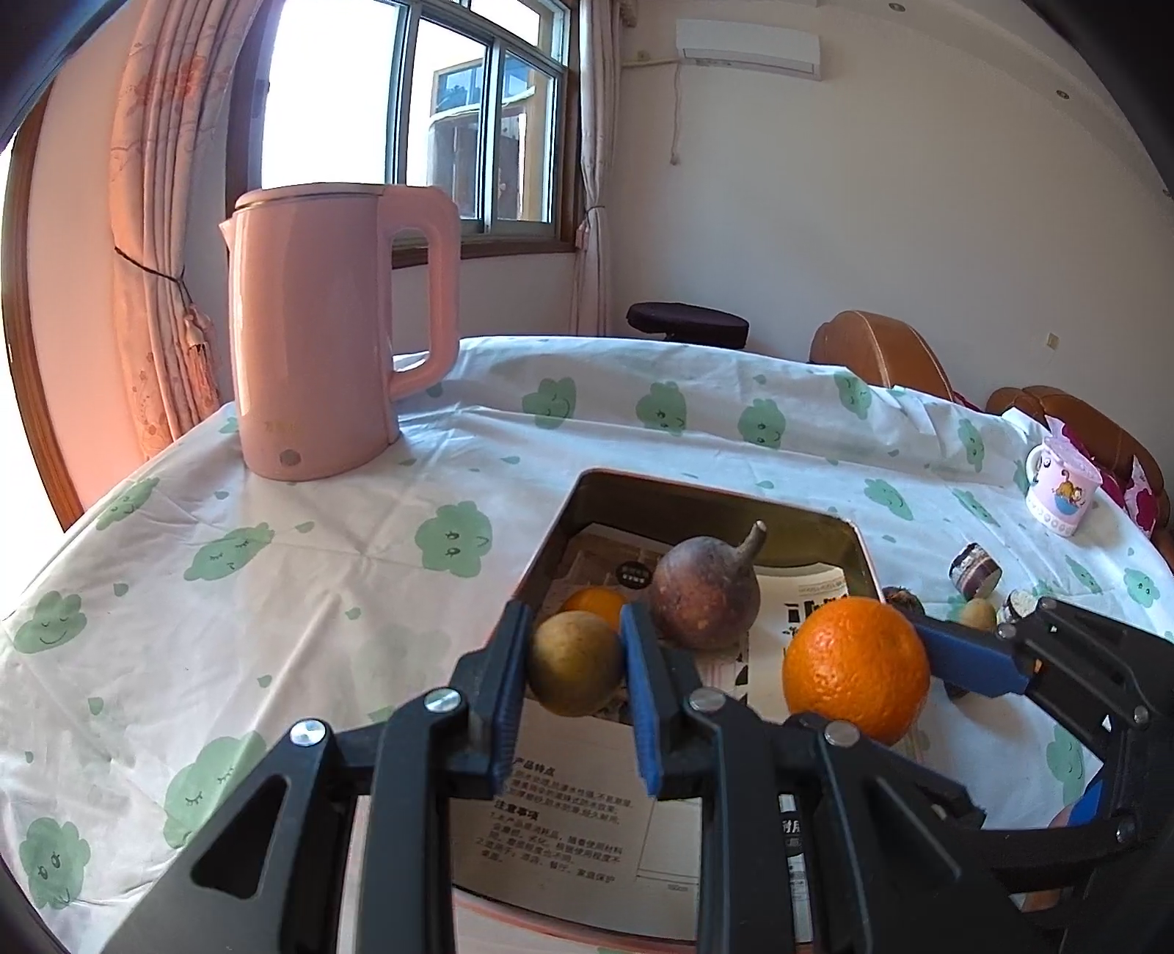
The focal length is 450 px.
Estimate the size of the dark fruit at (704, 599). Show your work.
Physical span: about 4.7 cm
Endpoints: (700, 649), (710, 537)
Span in pixels = sqrt((710 - 700)^2 + (649 - 537)^2) = 112 px
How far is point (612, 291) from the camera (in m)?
2.377
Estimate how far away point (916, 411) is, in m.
0.376
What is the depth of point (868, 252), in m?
1.733
